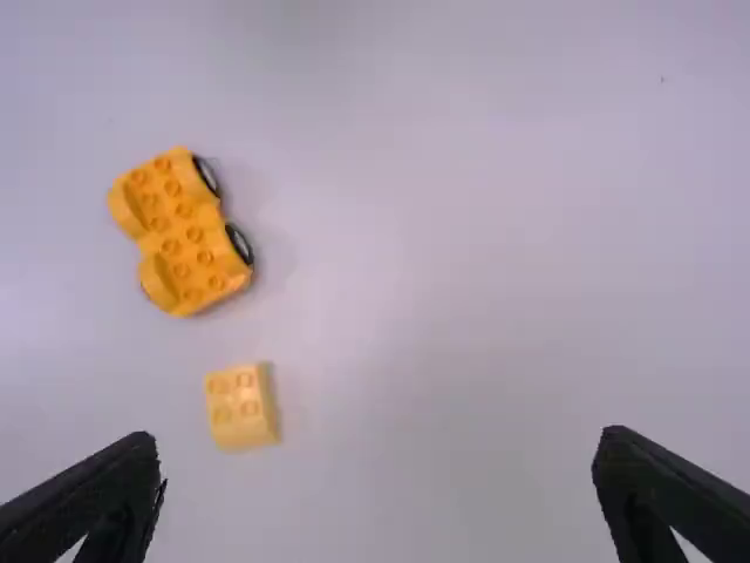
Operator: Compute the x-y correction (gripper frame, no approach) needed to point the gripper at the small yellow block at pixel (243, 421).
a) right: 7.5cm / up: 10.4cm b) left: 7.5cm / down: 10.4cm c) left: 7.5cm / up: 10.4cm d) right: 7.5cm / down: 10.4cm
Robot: b) left: 7.5cm / down: 10.4cm
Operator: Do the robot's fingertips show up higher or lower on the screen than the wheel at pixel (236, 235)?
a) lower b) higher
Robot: a) lower
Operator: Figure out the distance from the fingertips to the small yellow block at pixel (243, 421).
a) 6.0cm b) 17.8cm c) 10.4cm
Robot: b) 17.8cm
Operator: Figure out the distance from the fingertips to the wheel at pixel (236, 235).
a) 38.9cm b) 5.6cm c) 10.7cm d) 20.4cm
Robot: d) 20.4cm
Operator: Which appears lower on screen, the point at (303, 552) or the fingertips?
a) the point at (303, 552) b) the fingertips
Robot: a) the point at (303, 552)
